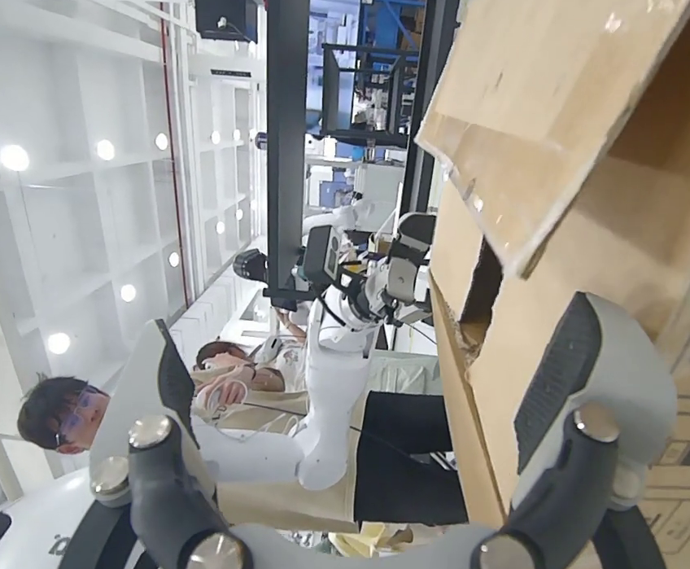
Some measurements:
1. Is the spot at <613, 406> less than 10 centimetres from the camera? Reply YES or NO.
YES
2. Guess how far the spot at <527, 194> is from the lens. Round it. Spell it out.
ten centimetres
3. Find the distance between the spot at <320, 519> and the camera. Round it. Spell it out.
ninety centimetres
4. What distance is the spot at <47, 277> from the camera at? Round it. Spell it out.
four hundred thirty-seven centimetres
5. what is distance of the spot at <14, 400> to the camera
Round it. Spell it out.
three hundred fifty-eight centimetres
6. Range to the spot at <0, 48>? Round it. Spell it out.
three hundred fifty-three centimetres
